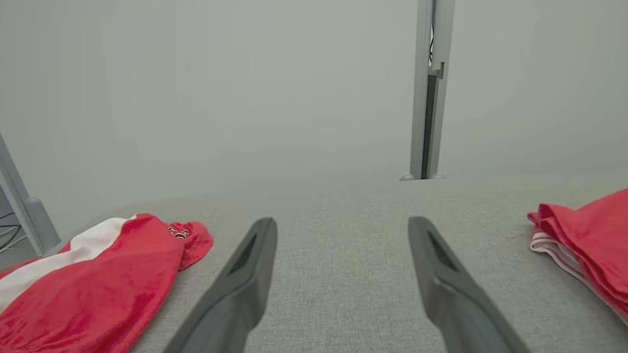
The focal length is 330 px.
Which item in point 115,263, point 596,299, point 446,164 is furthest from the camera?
point 446,164

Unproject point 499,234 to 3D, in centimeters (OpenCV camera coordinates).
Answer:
(18.7, 5.8, 31.4)

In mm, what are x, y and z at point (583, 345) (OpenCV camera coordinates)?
(180, 113, 192)

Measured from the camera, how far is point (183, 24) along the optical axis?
0.707 m

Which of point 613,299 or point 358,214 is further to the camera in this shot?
point 358,214

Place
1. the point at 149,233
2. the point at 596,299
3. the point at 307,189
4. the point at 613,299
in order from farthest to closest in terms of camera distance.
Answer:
the point at 307,189, the point at 149,233, the point at 596,299, the point at 613,299

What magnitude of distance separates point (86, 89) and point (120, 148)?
0.451ft

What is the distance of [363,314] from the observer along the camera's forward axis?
0.796ft

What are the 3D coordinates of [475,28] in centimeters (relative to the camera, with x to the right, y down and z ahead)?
(33.0, -30.6, 66.9)

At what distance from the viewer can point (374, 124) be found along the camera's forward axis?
767 millimetres

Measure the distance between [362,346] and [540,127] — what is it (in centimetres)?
75.5

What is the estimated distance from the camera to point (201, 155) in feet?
2.670

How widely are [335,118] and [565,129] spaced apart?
0.547 m

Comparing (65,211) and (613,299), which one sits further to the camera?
(65,211)

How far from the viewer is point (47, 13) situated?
27.90 inches

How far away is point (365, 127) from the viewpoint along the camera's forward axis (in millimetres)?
770

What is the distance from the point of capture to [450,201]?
393 millimetres

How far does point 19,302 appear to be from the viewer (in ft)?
0.853

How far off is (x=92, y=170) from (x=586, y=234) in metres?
0.958

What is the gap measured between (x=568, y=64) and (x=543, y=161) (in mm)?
227

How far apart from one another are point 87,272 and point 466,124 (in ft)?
2.424

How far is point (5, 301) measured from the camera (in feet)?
0.858

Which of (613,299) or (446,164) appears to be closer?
(613,299)
